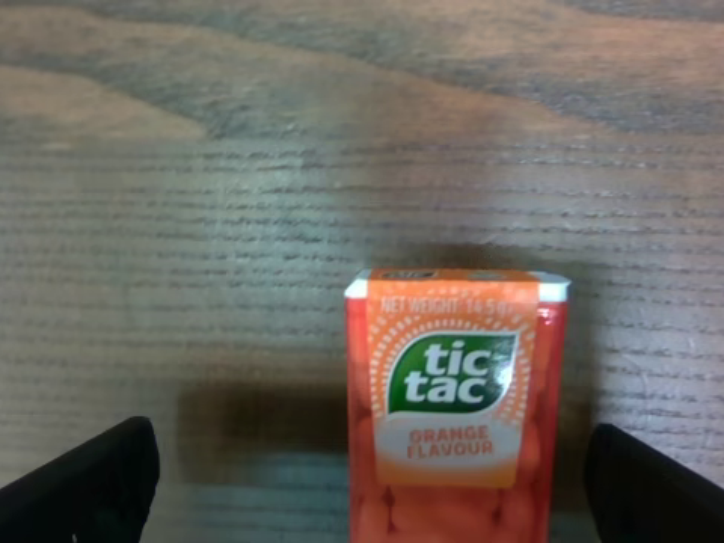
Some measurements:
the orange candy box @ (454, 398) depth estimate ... 79mm
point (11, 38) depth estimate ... 93mm
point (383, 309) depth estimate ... 78mm
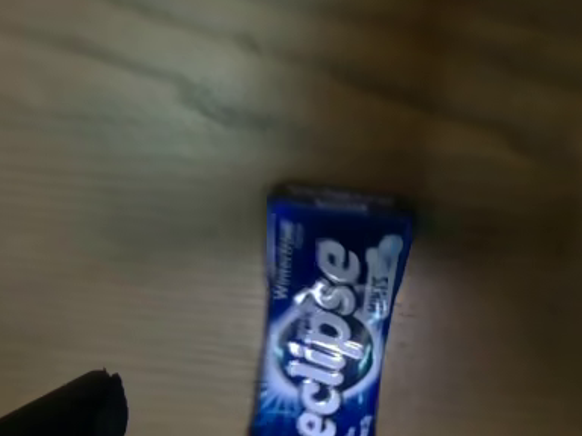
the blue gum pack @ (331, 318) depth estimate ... 128mm
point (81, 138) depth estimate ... 148mm
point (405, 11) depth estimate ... 129mm
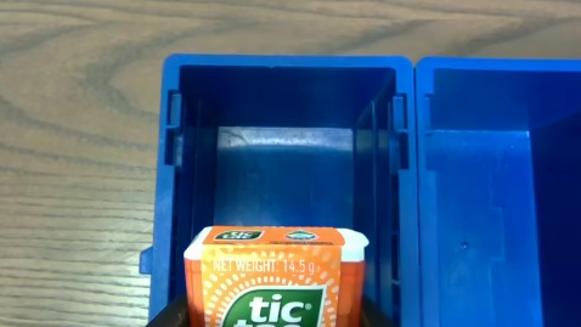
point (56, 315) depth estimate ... 211mm
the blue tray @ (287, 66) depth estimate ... 156mm
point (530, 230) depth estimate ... 224mm
